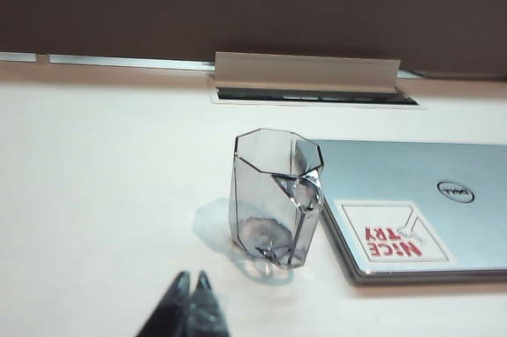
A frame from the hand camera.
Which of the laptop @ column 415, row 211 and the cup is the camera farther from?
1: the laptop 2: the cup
1
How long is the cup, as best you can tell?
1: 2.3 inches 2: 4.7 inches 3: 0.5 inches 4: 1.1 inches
2
